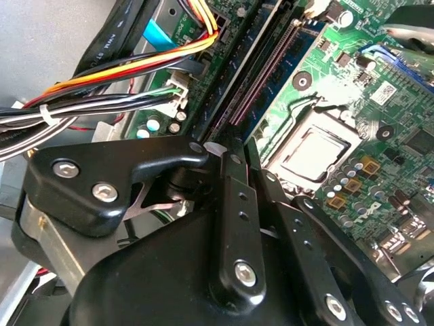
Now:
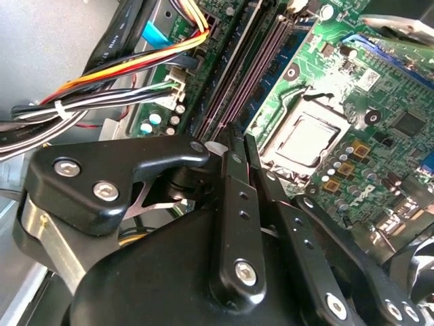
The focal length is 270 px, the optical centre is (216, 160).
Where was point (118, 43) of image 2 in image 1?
[115, 42]
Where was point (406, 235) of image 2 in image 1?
[410, 254]
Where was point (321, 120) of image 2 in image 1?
[331, 134]
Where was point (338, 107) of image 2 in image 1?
[350, 121]
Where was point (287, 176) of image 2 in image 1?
[291, 190]
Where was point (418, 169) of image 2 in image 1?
[428, 188]
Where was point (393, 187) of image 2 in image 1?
[401, 206]
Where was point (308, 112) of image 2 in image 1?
[318, 125]
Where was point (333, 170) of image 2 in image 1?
[339, 186]
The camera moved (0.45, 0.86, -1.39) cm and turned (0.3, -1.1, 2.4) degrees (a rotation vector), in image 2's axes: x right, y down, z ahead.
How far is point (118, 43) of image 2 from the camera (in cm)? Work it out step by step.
In image 1: (115, 42)
Lens distortion: small
With the camera's turn undone = (115, 42) rotated by (-0.3, 1.1, -2.4) degrees = (116, 49)
Shift in y = 49 - 43 = 6 px, too small to triangulate
Depth: about 11.5 cm
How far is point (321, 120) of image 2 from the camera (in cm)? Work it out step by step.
In image 1: (331, 134)
Lens distortion: small
With the camera's turn undone = (331, 134) rotated by (-0.3, 1.1, -2.4) degrees = (336, 130)
Shift in x = 336 - 321 = 15 px
Pixels from centre = 336 - 216 = 120 px
Depth = (focal length * move right - pixels from centre * move ahead) / shift = (270 * 0.45 - 120 * (-1.39)) / 15 = (121.5 - (-166.8)) / 15 = 288.3 / 15 = 19.2 cm
